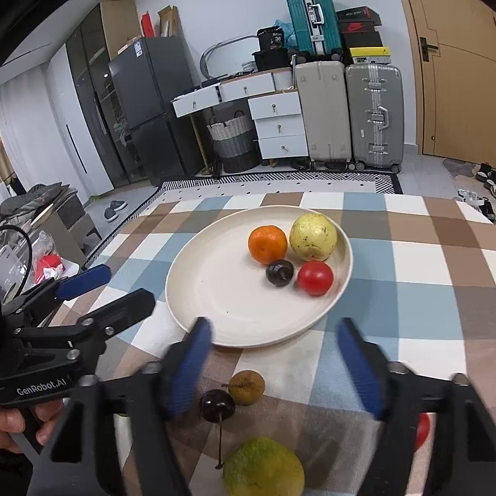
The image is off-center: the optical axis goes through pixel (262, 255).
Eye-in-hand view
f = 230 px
Find the longan in the camera frame (x right, y down, z forward) and report its coordinates in cm.
(-2.1, 9.4, 16.3)
Relative to the camera, where is the yellow-green guava? Axes are x right, y down, z forward; units are cm.
(4.2, -2.9, 24.5)
Where is the cherry located with respect to the camera? Answer as x, y, z in cm, with axes x right, y down, z forward.
(-4.5, 11.2, 15.8)
Along the camera axes (x right, y down, z forward), how far is the dark plum from the camera in each direction? Give signed values in cm.
(0.6, 0.8, 24.3)
